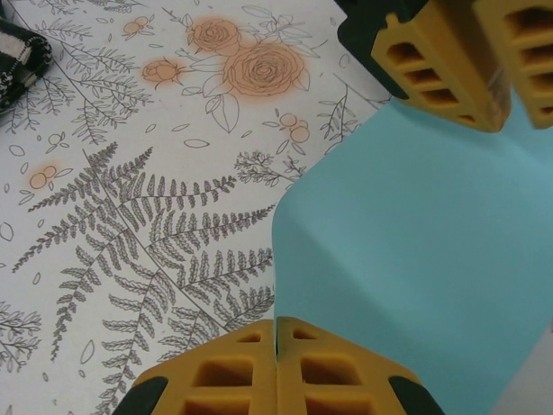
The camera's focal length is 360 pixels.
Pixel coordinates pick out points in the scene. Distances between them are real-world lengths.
line length the point at [88, 284] to the point at [489, 256]: 15.9 cm.
farther from lens, the point at [374, 288] or the point at [258, 113]: The point at [258, 113].
true distance the point at [258, 113] to the point at [374, 288]: 10.0 cm.
